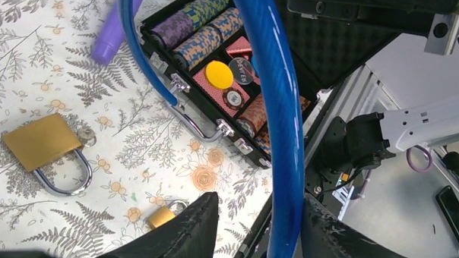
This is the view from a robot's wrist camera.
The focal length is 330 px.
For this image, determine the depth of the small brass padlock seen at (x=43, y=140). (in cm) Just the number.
38.8

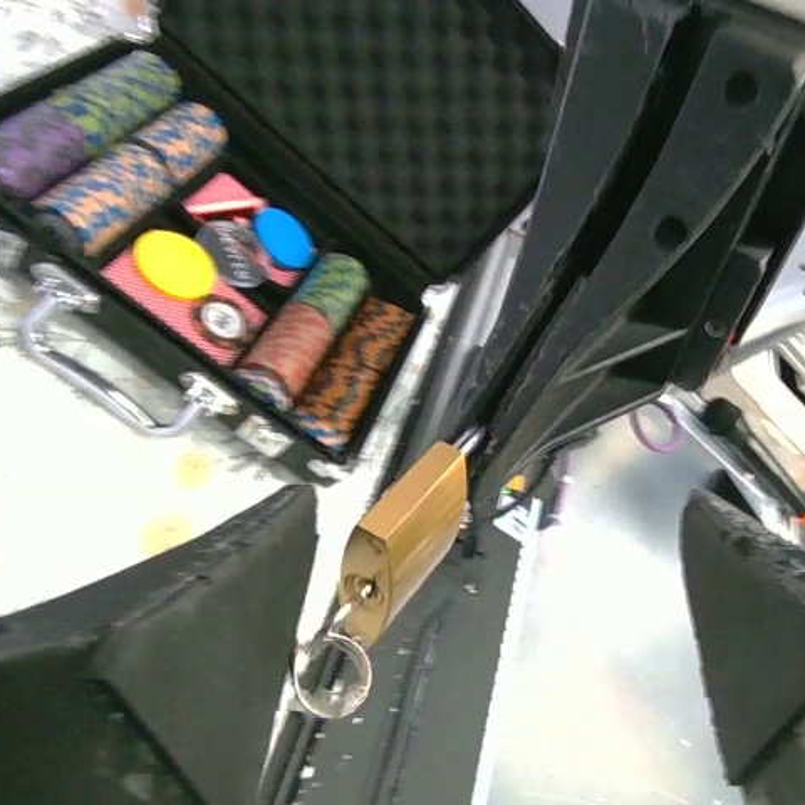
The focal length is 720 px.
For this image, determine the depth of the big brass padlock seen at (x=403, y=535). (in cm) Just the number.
13.9

